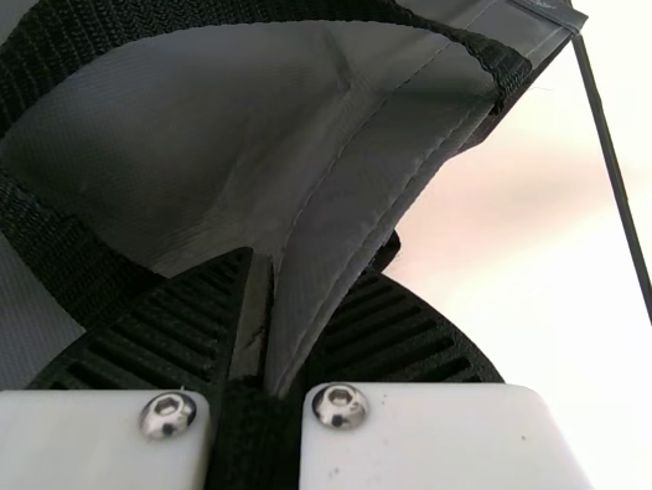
Q1. closest to cam between the spot at column 486, row 326 and the spot at column 593, row 119?
A1. the spot at column 486, row 326

Q2. The spot at column 601, row 223 is how far from the spot at column 486, row 326?
A2. approx. 17.4 cm

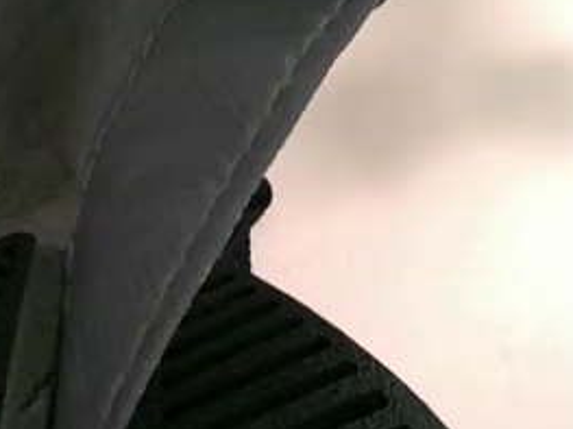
Q3. closest to cam between the spot at column 404, row 329 and the spot at column 526, row 22?
A3. the spot at column 404, row 329

Q4. The spot at column 391, row 301 is how far from the spot at column 404, row 329?
A4. approx. 1.4 cm

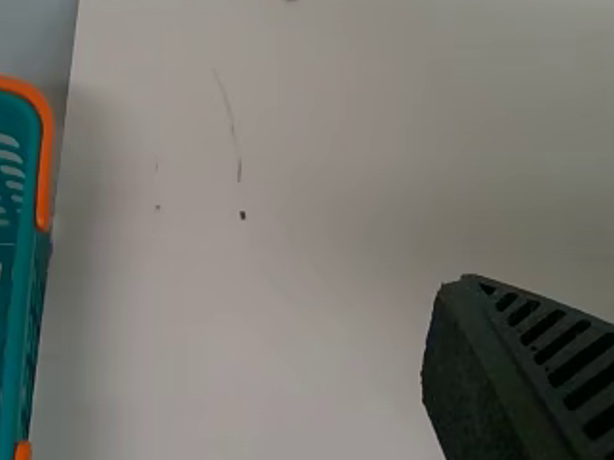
Q5. The spot at column 204, row 217 is how far from the spot at column 143, row 37?
A5. approx. 16.8 cm

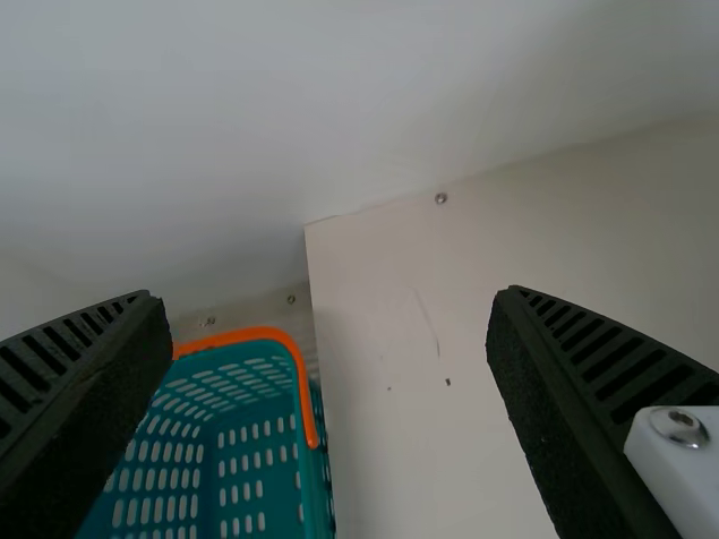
Q6. The teal basket at pixel column 305, row 486 is how far from the spot at column 529, row 318?
A6. approx. 32.9 cm

